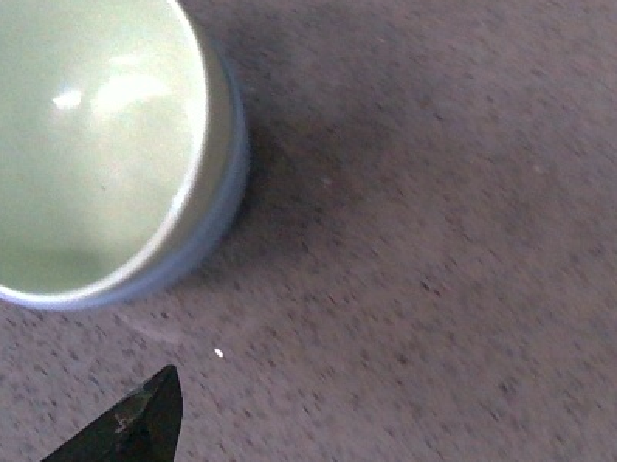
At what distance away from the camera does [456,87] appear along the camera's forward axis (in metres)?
0.289

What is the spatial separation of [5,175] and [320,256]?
0.464 ft

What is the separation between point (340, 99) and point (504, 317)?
0.426ft

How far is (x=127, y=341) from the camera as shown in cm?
29.2

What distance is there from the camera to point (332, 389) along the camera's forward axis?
0.863ft

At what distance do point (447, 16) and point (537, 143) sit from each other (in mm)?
81

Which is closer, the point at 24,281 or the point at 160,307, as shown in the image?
the point at 24,281

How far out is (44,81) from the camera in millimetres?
289

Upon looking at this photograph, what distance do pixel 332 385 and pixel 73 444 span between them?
190mm

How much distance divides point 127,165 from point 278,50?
0.094 meters

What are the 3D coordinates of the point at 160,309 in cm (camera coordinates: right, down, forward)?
(-6.8, 3.6, 29.3)

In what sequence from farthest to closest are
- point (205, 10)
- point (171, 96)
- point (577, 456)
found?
1. point (205, 10)
2. point (171, 96)
3. point (577, 456)

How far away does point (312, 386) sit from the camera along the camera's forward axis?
26.6cm

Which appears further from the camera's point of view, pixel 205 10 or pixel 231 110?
pixel 205 10

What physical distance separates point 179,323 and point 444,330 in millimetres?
120

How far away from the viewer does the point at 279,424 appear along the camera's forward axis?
0.265 meters

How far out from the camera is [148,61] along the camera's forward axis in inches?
11.39

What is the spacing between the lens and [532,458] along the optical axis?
0.236 m

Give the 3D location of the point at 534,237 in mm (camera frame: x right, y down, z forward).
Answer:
(98, 3, 260)

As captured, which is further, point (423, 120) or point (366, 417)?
point (423, 120)

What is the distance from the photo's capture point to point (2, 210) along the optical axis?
27.5 centimetres

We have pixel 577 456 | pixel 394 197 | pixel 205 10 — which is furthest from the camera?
pixel 205 10

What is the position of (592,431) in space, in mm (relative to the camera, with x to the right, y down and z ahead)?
(113, 80, 233)
